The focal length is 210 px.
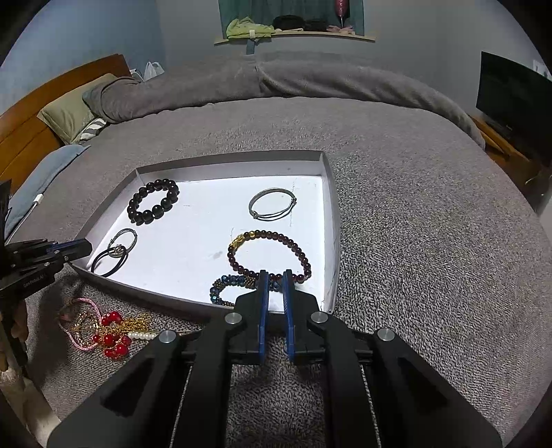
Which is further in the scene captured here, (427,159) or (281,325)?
(427,159)

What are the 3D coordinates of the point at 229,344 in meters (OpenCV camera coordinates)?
(-0.016, 0.043, 0.067)

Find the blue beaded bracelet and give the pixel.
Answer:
(228, 289)

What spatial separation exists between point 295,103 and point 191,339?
1.994 ft

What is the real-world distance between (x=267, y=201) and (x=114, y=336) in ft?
0.687

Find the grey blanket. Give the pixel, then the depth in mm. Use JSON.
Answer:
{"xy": [414, 224], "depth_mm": 183}

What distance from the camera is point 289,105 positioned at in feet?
1.682

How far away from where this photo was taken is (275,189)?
24.5 centimetres

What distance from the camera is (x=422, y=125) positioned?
15.45 inches

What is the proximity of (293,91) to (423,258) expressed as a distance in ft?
2.055

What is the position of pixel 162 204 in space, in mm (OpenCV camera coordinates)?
(-141, -27, 245)

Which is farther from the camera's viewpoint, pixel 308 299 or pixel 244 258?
pixel 244 258

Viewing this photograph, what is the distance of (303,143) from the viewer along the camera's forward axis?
33.9 centimetres

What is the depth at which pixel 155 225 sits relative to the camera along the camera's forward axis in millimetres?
231

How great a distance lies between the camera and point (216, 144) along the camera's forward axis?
1.226ft

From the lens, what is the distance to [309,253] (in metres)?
0.179

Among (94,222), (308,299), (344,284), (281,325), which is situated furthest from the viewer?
(94,222)

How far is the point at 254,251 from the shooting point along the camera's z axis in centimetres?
18.8

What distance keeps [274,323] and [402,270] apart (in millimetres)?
114
